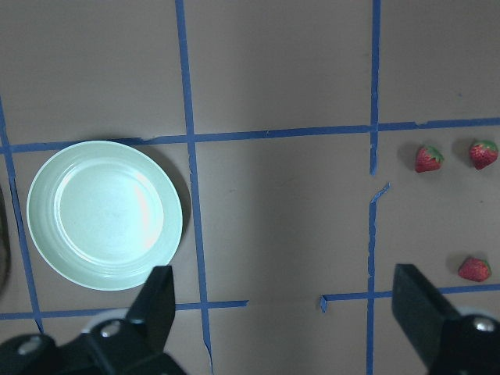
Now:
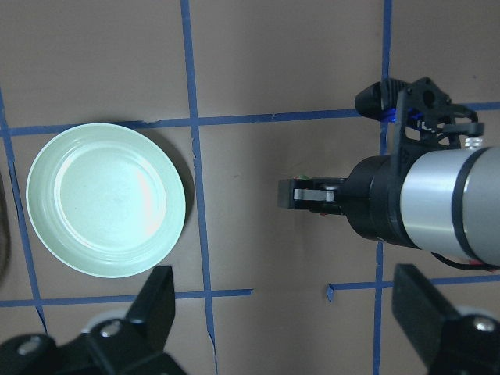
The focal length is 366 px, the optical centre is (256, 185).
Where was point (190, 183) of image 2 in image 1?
[187, 198]
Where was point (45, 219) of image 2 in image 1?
[45, 234]
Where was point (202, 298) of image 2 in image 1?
[199, 310]
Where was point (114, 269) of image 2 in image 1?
[112, 282]
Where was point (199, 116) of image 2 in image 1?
[195, 132]
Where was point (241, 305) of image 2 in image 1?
[237, 316]
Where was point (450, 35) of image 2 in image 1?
[436, 55]
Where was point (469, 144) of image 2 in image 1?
moved
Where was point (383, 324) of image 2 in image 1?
[376, 334]
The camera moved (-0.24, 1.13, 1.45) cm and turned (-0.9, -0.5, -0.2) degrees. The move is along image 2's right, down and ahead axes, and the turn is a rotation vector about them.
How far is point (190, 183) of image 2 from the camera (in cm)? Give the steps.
In image 1: (187, 198)
Lens distortion: small
Corrected for the turn = (187, 198) rotated by (0.9, 0.5, 0.2) degrees = (190, 192)
Disparity in y = 192 - 183 = 9 px, too small to triangulate
Depth: about 47.2 cm
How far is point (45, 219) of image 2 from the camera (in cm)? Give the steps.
In image 1: (45, 234)
Lens distortion: small
Corrected for the turn = (45, 234) rotated by (0.9, 0.5, 0.2) degrees = (49, 227)
Disparity in y = 227 - 219 = 8 px, too small to triangulate
Depth: about 46.3 cm
